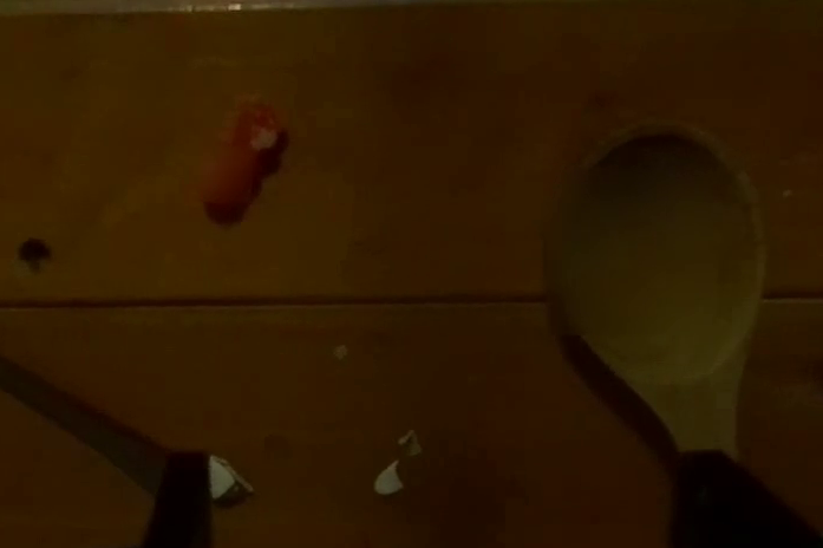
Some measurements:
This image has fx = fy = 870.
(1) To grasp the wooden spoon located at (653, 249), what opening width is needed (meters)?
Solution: My estimate is 0.057m.
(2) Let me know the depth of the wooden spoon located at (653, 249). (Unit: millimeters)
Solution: The camera is 238mm from the wooden spoon located at (653, 249).
